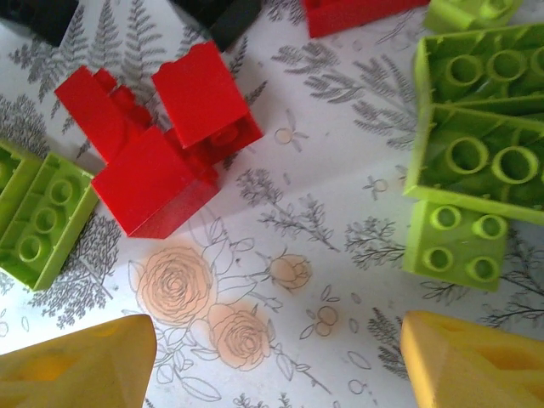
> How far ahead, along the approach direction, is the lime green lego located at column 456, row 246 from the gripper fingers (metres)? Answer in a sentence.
The along-axis distance from the fingertips to the lime green lego located at column 456, row 246 works out to 0.038m.
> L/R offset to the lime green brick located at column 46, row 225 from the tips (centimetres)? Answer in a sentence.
The lateral move that lines the hand up with the lime green brick located at column 46, row 225 is 11.8cm left.
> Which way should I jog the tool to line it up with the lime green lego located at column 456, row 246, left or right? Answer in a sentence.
To grasp the lime green lego located at column 456, row 246, the jaws have to slide right.
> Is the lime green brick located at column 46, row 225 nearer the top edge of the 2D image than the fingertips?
Yes.
